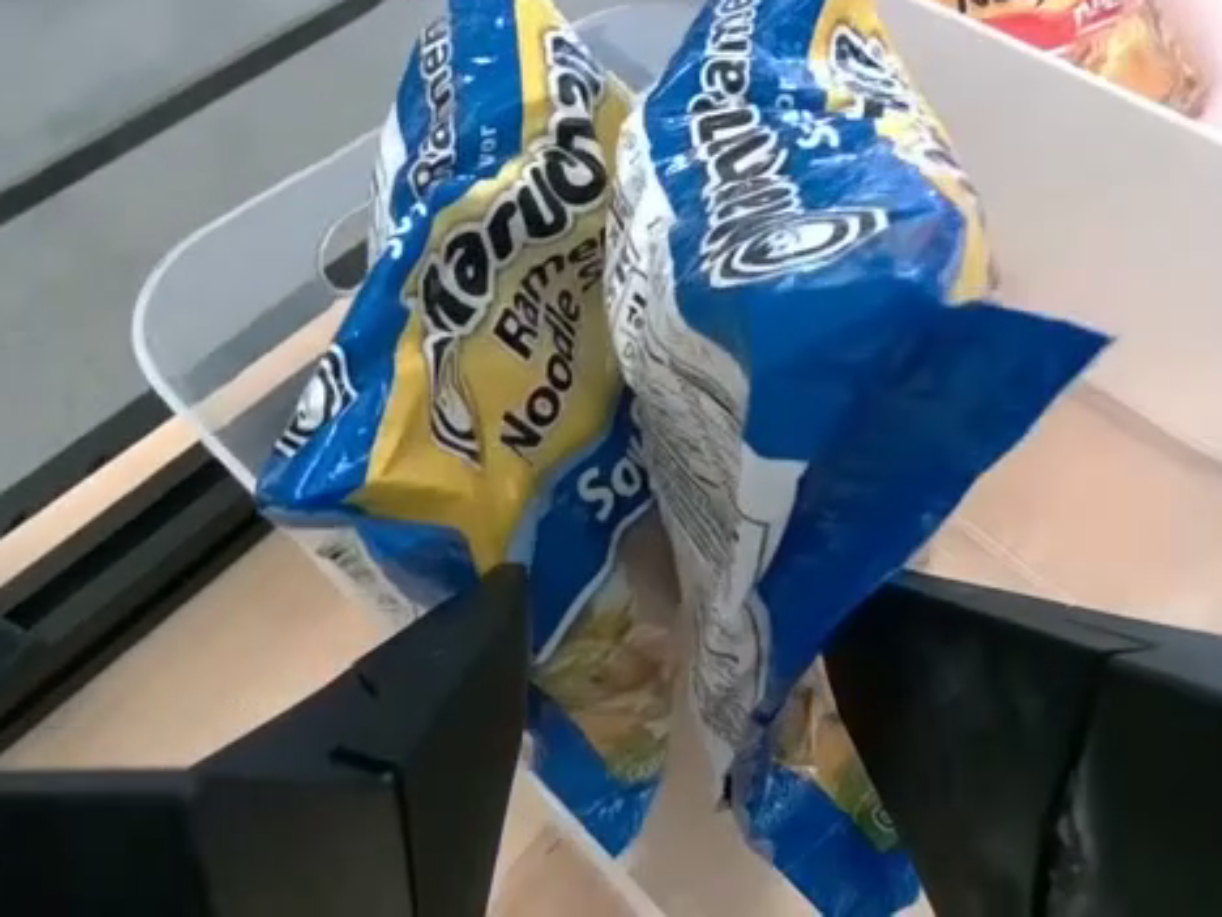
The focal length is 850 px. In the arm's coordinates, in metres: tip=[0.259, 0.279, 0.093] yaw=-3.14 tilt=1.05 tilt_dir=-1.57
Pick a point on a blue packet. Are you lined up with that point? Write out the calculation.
Blue packet: pixel (795, 367)
Spot straight below the gripper: (670, 602)
Error right in the image ≈ 0.007 m
Error up in the image ≈ -0.005 m (measured parallel to the ground, though from here the point appears above the landing spot)
Image right, in the arm's axes = (cos(yaw), sin(yaw)) = (cos(-3.14), sin(-3.14)) = (-1.000, -0.002)
Image up, in the arm's axes = (-sin(yaw), cos(yaw)) = (0.002, -1.000)
Move = error right × image right + error up × image up = 0.007 × (-1.000, -0.002) + (-0.005) × (0.002, -1.000) = (-0.007, 0.005) m
Goal = tip + move = (0.259, 0.279) + (-0.007, 0.005) = (0.252, 0.284) m
Distance to move = √((-0.007)² + 0.005²) = 0.009 m
Lined up (within 0.02 m)? 0.009 < 0.02, so yes
